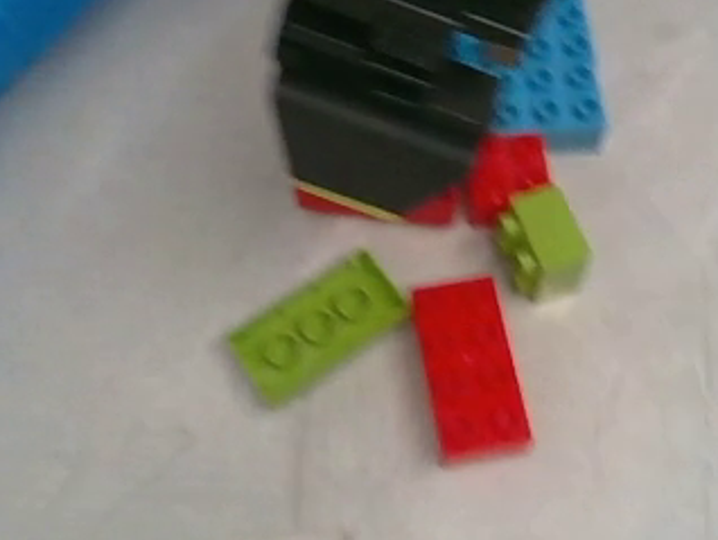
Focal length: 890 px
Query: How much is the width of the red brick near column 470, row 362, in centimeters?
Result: 3.2 cm, roughly.
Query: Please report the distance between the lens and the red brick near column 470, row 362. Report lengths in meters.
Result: 0.316 m.
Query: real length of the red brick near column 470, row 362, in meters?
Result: I'd put the red brick near column 470, row 362 at 0.064 m.
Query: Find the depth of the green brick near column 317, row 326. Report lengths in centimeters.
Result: 33.4 cm or so.
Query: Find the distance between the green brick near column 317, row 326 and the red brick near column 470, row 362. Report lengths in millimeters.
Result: Approximately 60 mm.
